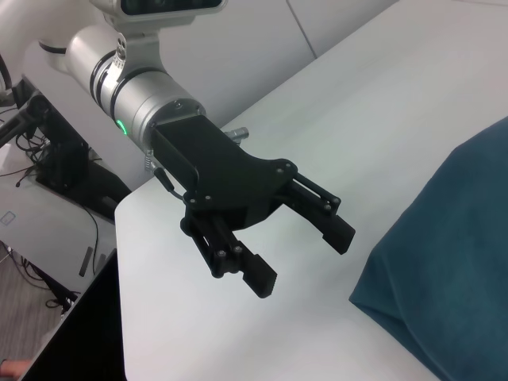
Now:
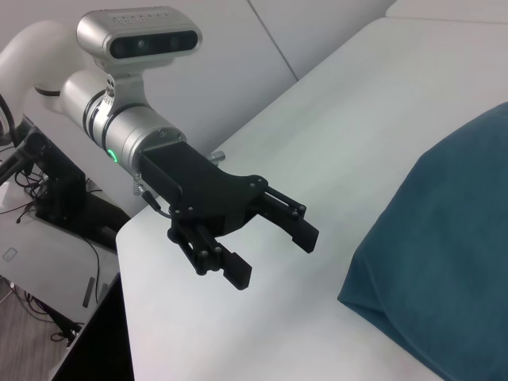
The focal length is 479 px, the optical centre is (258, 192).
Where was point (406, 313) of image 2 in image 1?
[428, 325]
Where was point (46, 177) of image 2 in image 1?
[48, 142]
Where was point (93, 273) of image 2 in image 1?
[91, 243]
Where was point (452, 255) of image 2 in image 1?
[486, 264]
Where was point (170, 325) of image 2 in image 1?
[166, 309]
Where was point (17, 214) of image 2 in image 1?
[17, 178]
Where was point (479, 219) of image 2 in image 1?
out of view
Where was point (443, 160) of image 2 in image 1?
[479, 157]
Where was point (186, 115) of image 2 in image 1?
[195, 88]
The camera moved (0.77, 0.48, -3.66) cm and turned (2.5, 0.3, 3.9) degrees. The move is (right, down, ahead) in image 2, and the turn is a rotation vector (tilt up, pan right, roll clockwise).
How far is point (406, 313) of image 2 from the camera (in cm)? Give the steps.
Same point in image 1: (428, 325)
Lens distortion: small
Corrected for the turn = (428, 325) rotated by (-2.5, -0.3, -3.9) degrees = (437, 336)
Shift in x = 437 - 406 = 31 px
Pixels from centre = 437 - 258 = 179 px
Depth = (focal length * move right - pixels from centre * move ahead) / shift = (479 * 0.77 - 179 * (-3.66)) / 31 = (368.83 - (-655.14)) / 31 = 1023.97 / 31 = 33.0 cm
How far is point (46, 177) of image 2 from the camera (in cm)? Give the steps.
Same point in image 1: (48, 142)
Lens distortion: small
Corrected for the turn = (48, 142) rotated by (-2.5, -0.3, -3.9) degrees = (43, 177)
Shift in x = 43 - 46 = -3 px, too small to triangulate
Depth ~ 153.3 cm
